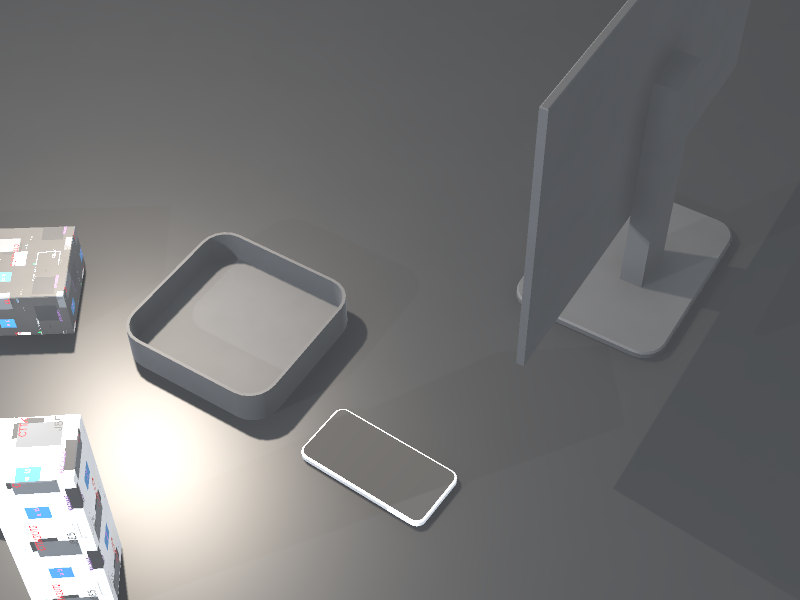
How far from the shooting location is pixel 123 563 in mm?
1249

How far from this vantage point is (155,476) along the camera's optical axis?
51.62 inches

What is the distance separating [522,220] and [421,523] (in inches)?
16.26

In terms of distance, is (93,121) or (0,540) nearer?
(0,540)

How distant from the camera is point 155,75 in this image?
170.2 centimetres

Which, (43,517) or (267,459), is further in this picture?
(267,459)

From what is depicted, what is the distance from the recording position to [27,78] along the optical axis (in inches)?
66.95

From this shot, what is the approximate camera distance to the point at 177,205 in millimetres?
1552

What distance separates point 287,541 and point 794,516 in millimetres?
473

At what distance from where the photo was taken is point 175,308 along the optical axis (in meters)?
1.447

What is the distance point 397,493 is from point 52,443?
34.6cm

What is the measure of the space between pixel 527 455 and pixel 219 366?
32.6cm

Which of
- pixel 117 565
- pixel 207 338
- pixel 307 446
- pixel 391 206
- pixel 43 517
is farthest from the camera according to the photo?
pixel 391 206

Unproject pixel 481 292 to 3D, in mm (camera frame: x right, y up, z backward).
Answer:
(87, 8, -1462)

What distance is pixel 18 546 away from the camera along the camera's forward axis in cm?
113.0

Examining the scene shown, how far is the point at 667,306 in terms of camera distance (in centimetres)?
143.4

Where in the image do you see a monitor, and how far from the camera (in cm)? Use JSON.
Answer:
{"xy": [623, 172], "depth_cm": 130.0}

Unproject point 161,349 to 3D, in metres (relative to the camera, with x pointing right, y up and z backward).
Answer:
(-0.246, -0.051, -1.410)
